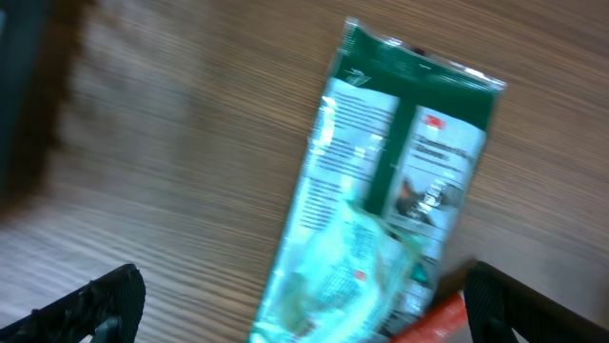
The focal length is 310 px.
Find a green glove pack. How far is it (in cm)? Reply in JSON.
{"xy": [398, 139], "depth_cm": 23.4}
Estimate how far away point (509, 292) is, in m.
0.076
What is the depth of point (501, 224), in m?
0.256
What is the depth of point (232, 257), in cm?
24.0
